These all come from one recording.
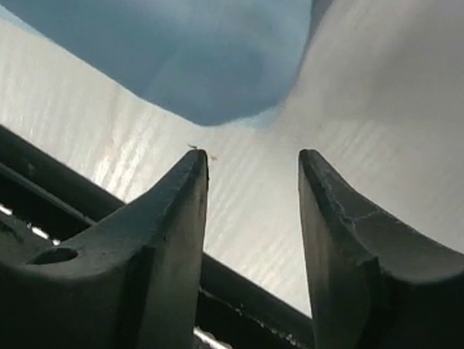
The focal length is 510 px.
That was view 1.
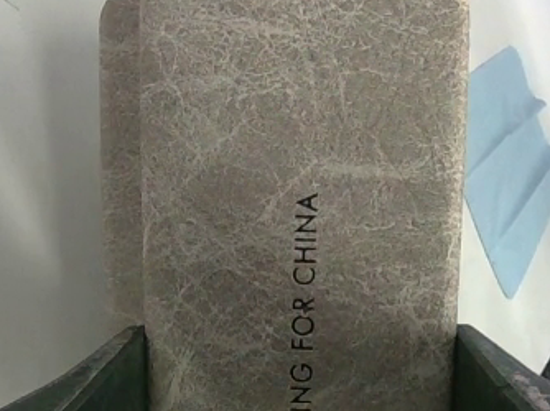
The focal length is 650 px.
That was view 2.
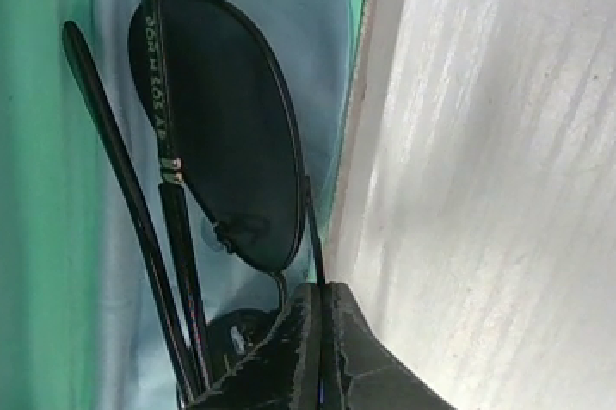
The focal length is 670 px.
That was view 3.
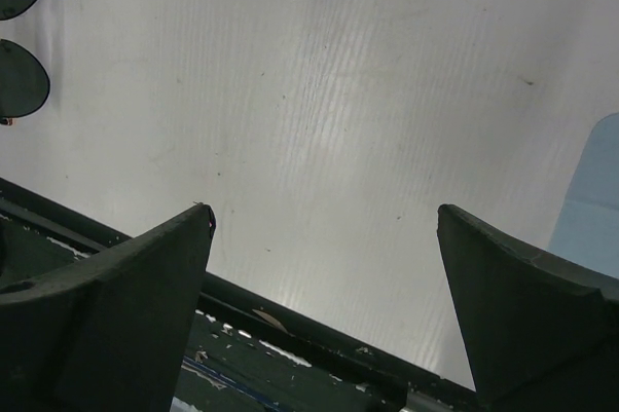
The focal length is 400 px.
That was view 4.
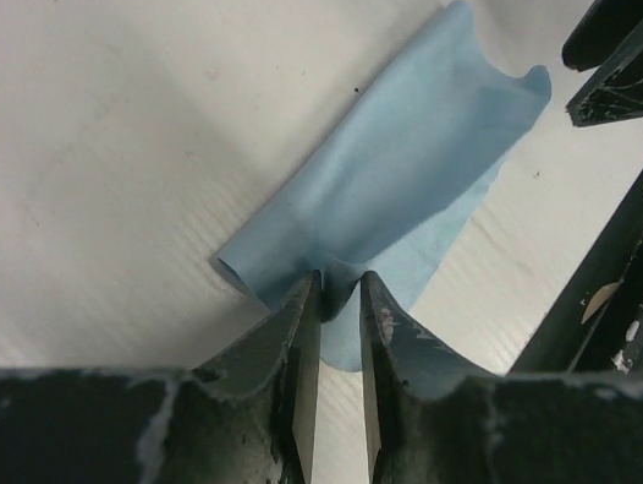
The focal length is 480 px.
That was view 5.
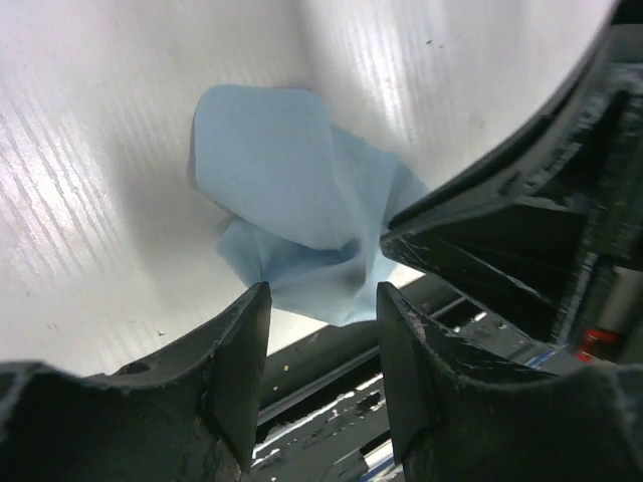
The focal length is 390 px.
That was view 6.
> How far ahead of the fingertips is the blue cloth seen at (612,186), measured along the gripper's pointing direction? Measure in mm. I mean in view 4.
42 mm.
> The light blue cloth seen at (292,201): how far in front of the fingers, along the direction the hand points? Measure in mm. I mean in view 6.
32 mm.
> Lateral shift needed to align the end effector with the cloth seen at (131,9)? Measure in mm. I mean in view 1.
Left: 41 mm.
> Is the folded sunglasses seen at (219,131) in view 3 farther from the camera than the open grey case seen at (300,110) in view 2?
Yes.
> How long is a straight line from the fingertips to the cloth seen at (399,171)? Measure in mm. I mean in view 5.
49 mm.
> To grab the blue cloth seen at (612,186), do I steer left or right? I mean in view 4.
Right.
